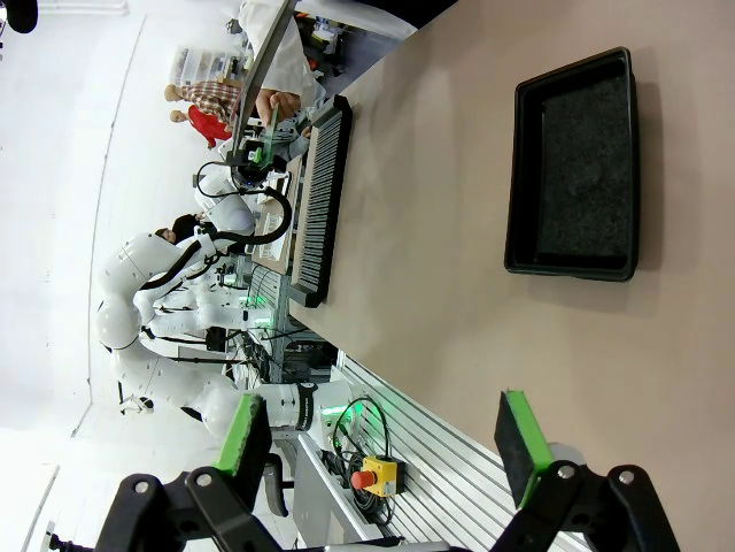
Query: What depth would a depth sensor at the camera report for the spot at pixel (53, 59)? No need to be exact.
Result: about 12 ft
Query: How far is the spot at pixel (53, 59) away from the spot at pixel (82, 485)? No need to be exact.
Result: about 17 ft
Query: Could you estimate how far the spot at pixel (563, 223) is from the camera? No need to be exact.
Result: about 1 ft
Query: Which of the spot at pixel (319, 122) and the spot at pixel (45, 148) is at the greater distance from the camera?
Result: the spot at pixel (45, 148)
Query: Let me know whether the spot at pixel (82, 485) is farther from the camera than 20 ft. Yes or no?
Result: no
Query: Tell me the distance from the camera to the spot at pixel (203, 457). No need to be exact.
Result: about 14 ft
